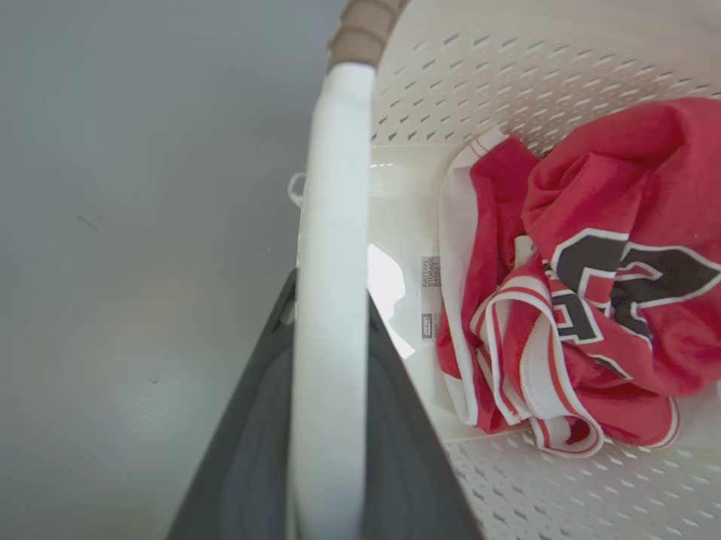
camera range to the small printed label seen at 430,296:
23.3 centimetres.
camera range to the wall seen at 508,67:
16.0 centimetres.
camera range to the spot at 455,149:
22.9 centimetres.
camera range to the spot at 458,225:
22.3 centimetres.
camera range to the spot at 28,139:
19.5 centimetres.
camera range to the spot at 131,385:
21.7 centimetres.
